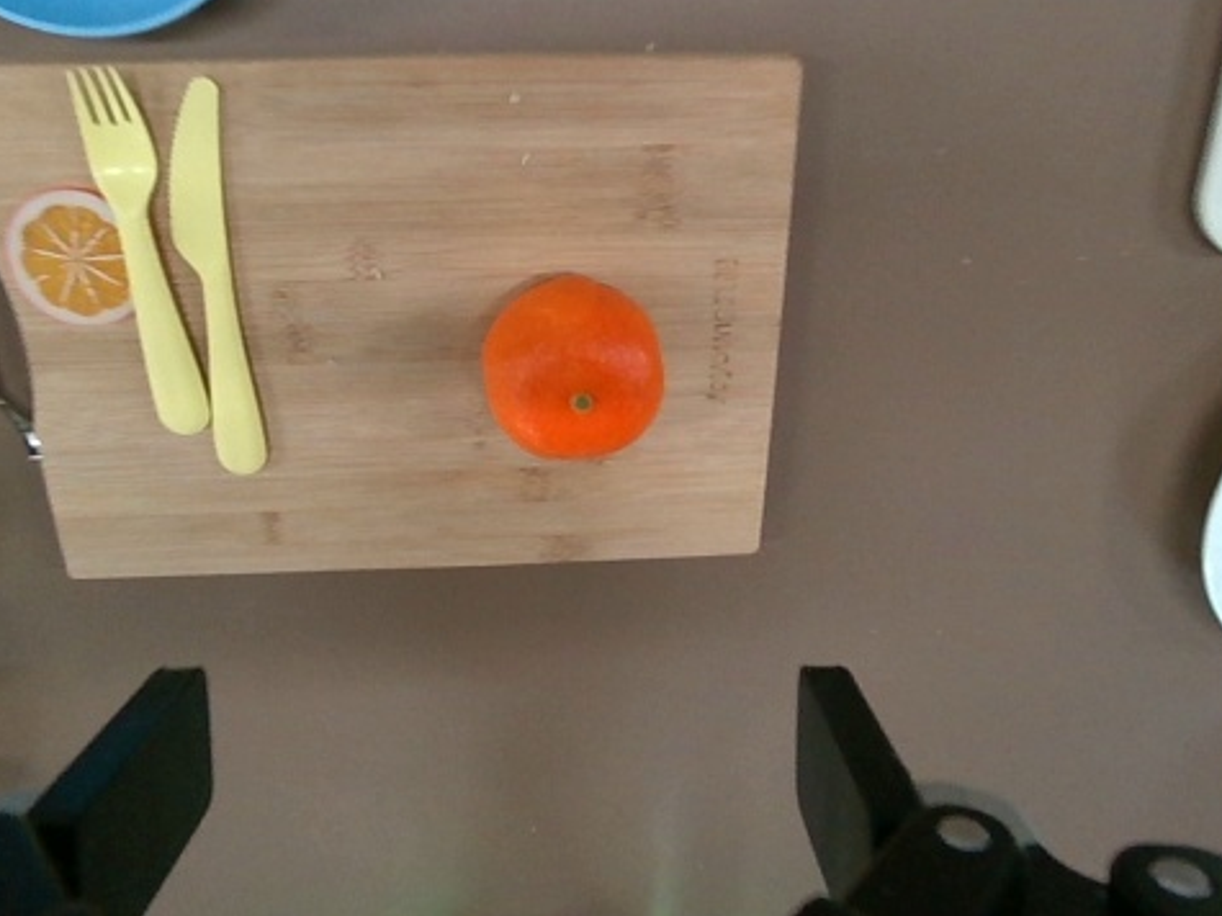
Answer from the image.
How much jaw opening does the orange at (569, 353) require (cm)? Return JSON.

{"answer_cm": 7.1}

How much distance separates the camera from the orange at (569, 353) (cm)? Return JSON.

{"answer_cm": 38.0}

